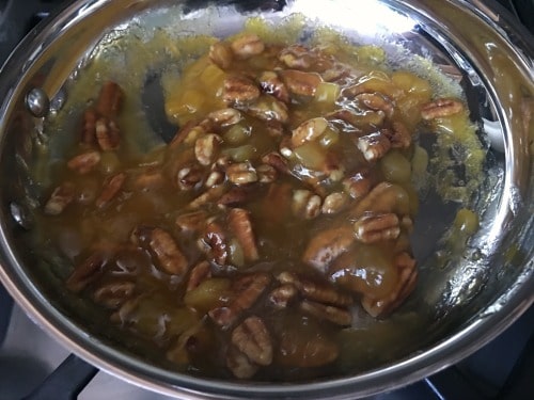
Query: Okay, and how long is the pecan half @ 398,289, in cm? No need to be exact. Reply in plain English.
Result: The estimate for the length of the pecan half @ 398,289 is 3 cm.
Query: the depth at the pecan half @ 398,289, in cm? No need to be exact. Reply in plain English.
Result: The distance between the camera and the pecan half @ 398,289 comes out to 51 cm.
